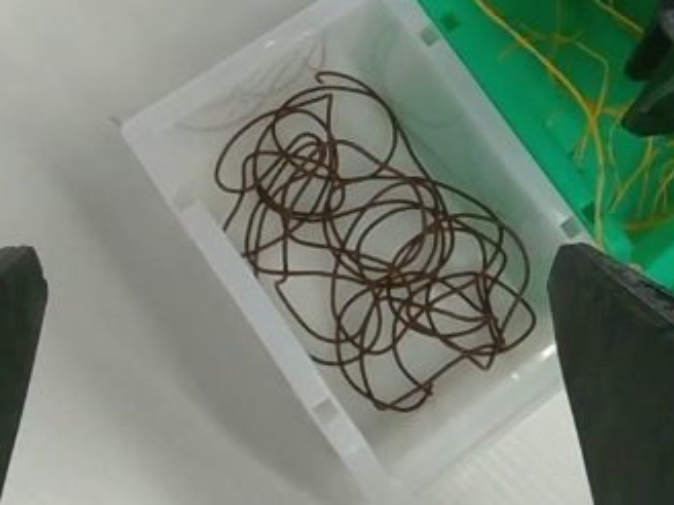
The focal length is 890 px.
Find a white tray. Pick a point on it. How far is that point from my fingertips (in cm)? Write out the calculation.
Where the fingertips would meet: pixel (293, 262), depth ≈ 14.9 cm
White tray: pixel (366, 35), depth ≈ 37.2 cm
Ahead = object depth - fingertip depth = 37.2 - 14.9 = 22.3 cm
Right of the fingertips ≈ 2.8 cm
Down from the fingertips ≈ -6.7 cm
Total distance = sqrt(ahead^2 + right^2 + down^2) = sqrt(22.3^2 + 2.8^2 + (-6.7)^2) = 23.5 cm
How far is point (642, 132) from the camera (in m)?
0.333
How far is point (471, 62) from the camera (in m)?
0.337
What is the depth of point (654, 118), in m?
0.321
